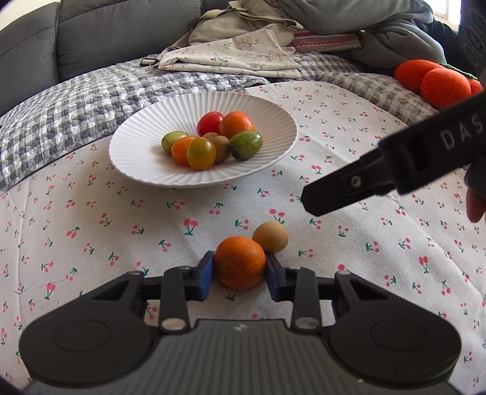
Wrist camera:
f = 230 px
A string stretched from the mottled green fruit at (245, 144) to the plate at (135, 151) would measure 121 mm.
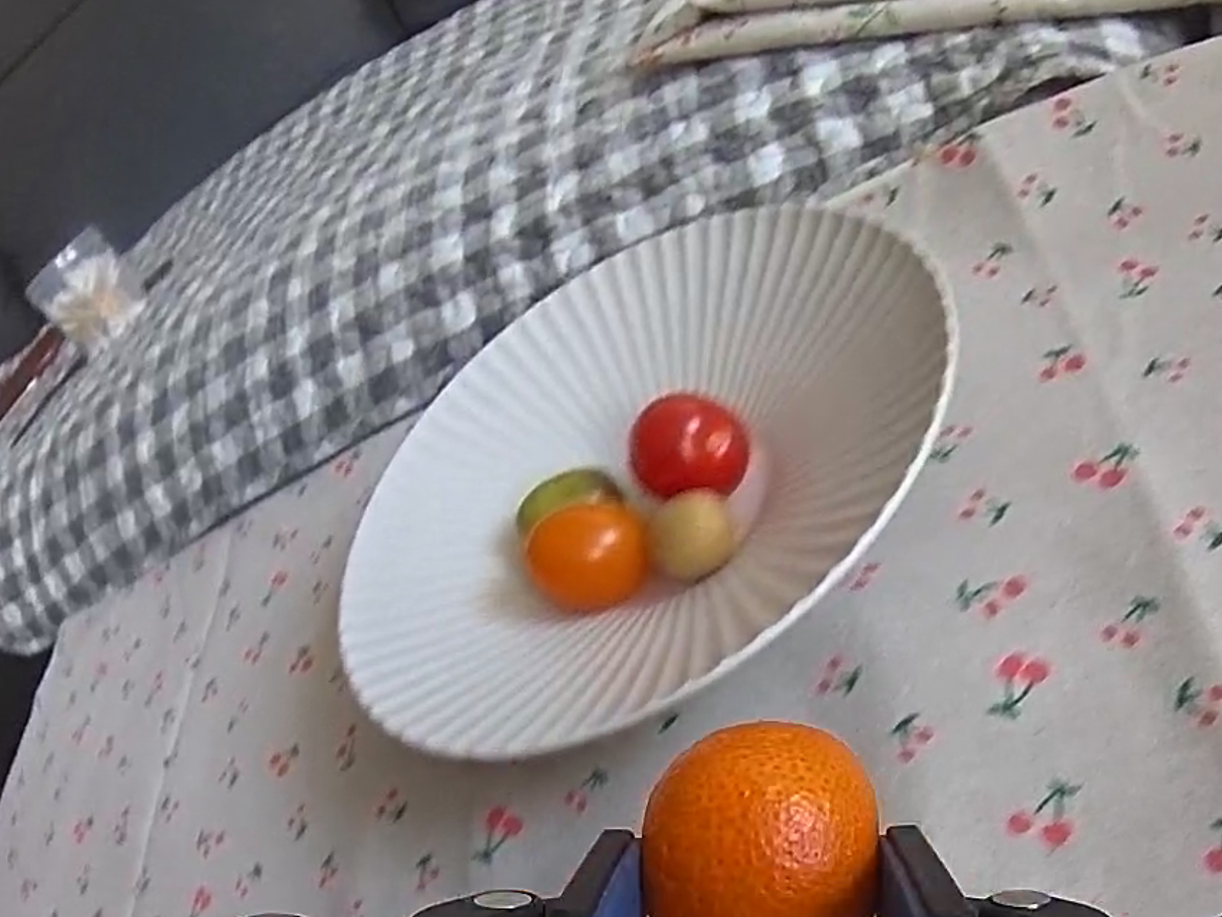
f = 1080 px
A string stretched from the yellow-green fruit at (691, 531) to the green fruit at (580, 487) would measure 50 mm.
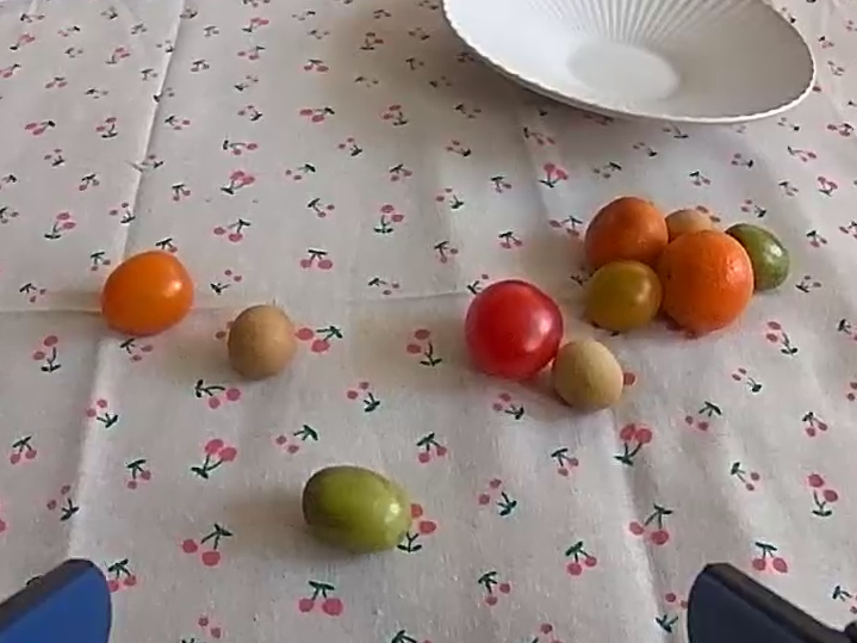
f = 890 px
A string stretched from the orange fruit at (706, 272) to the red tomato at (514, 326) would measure 84 mm.
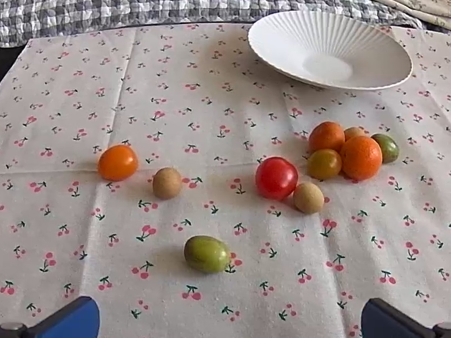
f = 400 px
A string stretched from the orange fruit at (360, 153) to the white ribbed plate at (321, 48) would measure 240 mm.
